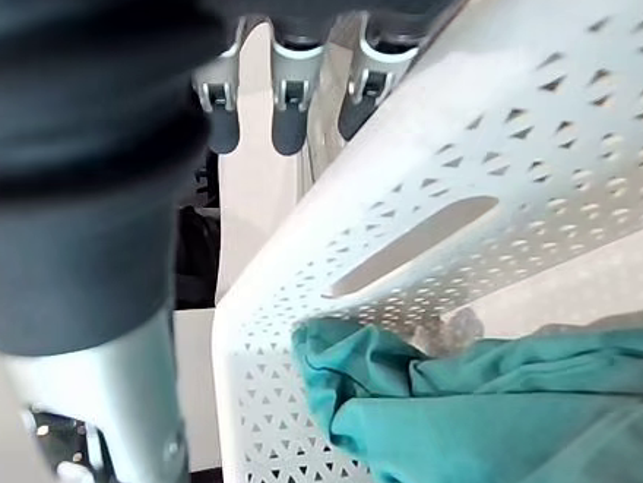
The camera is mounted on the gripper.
Q1. I need to know: is the spot at pixel column 205, row 91 over 53mm from the camera? (yes/no)
A1. Yes.

Q2. I need to know: is the spot at pixel column 86, row 357 over 30mm from the camera? (yes/no)
A2. Yes.

Q3. I need to know: is the spot at pixel column 100, row 272 over 100mm from the camera? (yes/no)
A3. No.

Q4. I need to know: is the spot at pixel column 136, row 436 over 200mm from the camera? (yes/no)
A4. No.

Q5. I need to know: is the spot at pixel column 613, row 18 over 49mm from the camera? (yes/no)
A5. Yes.

Q6. I need to know: is the spot at pixel column 6, row 63 over 85mm from the camera? (yes/no)
A6. No.

Q7. If you measured straight from the spot at pixel column 205, row 91 to the spot at pixel column 44, row 95 with a ruler, what would you get?
A7. About 83mm apart.

